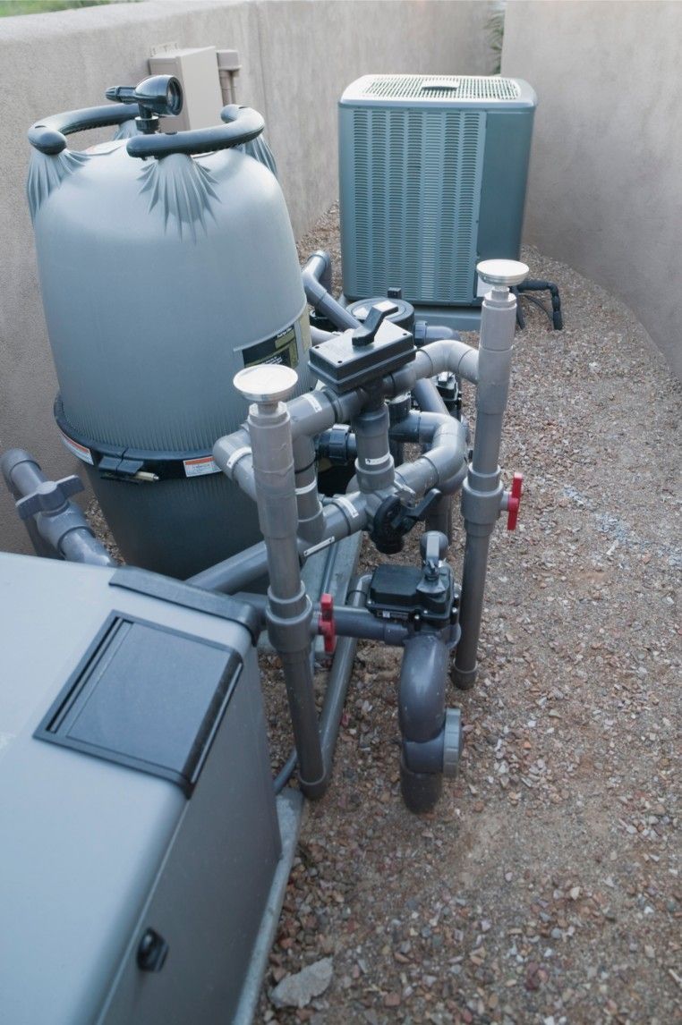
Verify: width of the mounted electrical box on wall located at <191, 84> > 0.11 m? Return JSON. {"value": true}
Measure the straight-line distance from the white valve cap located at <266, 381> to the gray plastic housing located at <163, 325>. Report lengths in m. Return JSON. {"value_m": 0.47}
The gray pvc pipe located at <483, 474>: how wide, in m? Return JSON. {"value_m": 0.06}
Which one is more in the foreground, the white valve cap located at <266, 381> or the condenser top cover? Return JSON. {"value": "white valve cap"}
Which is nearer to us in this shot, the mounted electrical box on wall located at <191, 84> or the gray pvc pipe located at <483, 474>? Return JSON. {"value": "gray pvc pipe"}
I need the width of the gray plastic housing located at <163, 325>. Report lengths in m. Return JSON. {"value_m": 0.55}
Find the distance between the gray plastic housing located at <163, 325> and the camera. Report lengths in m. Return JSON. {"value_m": 2.17}
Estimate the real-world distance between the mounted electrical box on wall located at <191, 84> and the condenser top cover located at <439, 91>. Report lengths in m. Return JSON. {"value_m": 0.96}
